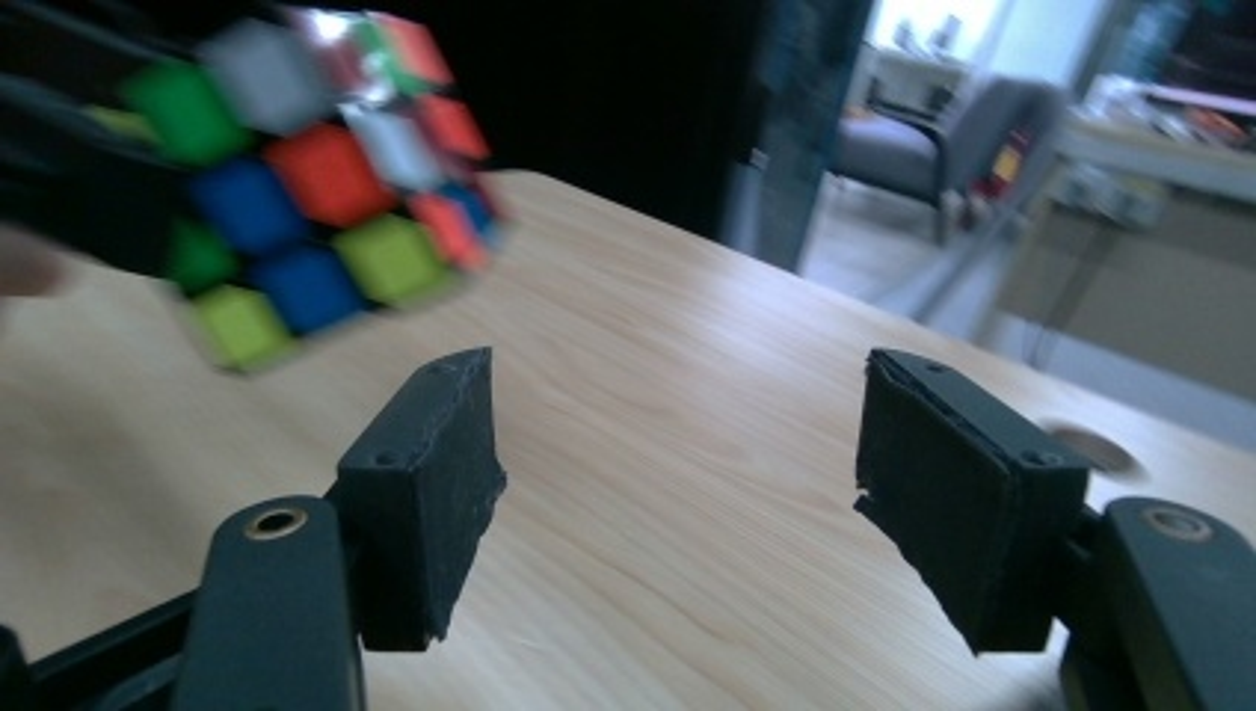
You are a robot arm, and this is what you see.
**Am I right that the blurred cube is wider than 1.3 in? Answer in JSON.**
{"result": false}

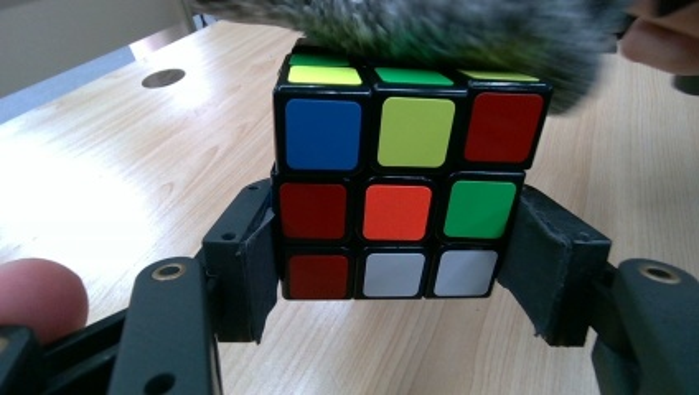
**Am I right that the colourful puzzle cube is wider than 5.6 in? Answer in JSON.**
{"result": false}

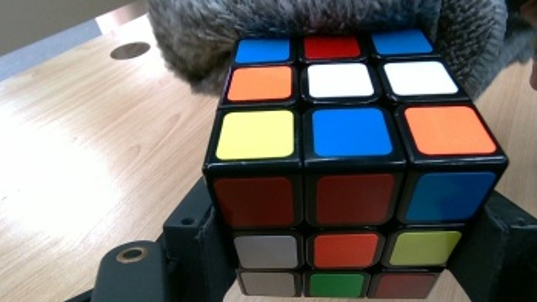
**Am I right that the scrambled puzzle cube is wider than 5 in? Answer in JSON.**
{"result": false}

